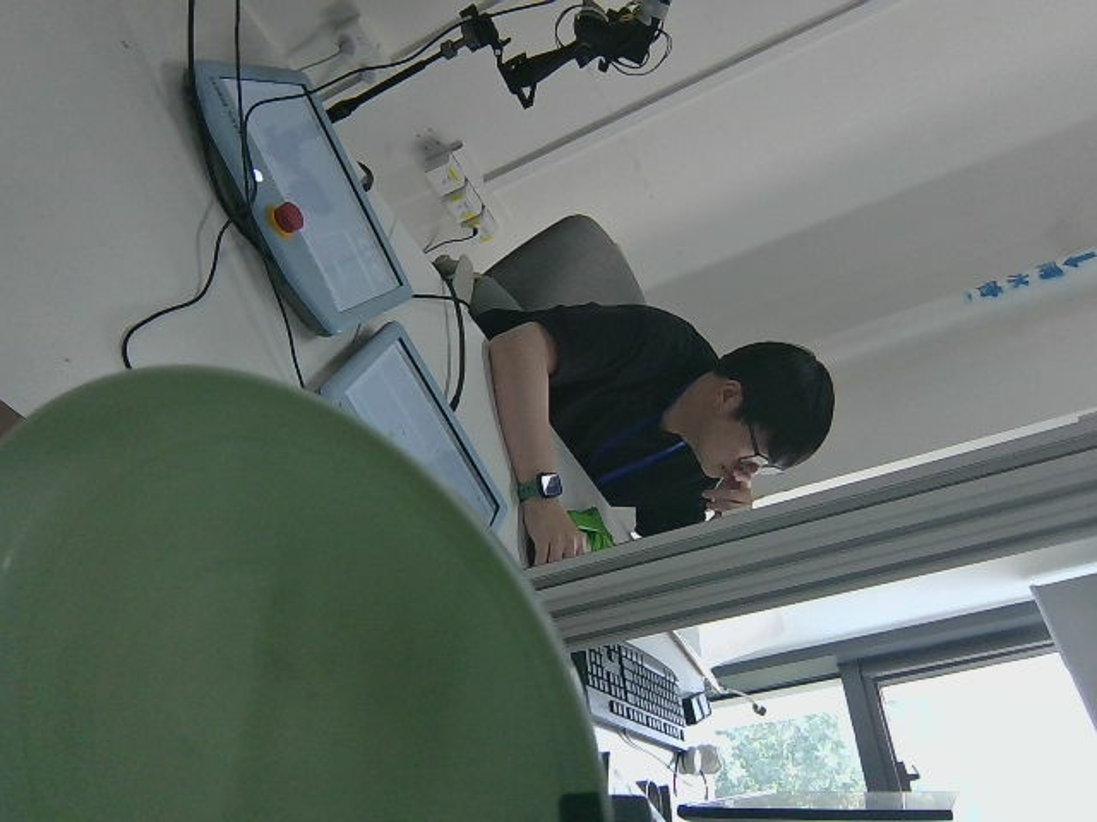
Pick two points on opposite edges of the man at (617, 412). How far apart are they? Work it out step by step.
Actual span ≈ 52.7 cm
Opposite edges: (504, 440), (820, 363)
Apparent span = √((820 - 504)² + (440 - 363)²) = 325 px
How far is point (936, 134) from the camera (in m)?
2.279
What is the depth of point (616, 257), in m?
1.767
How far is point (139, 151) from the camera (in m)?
0.719
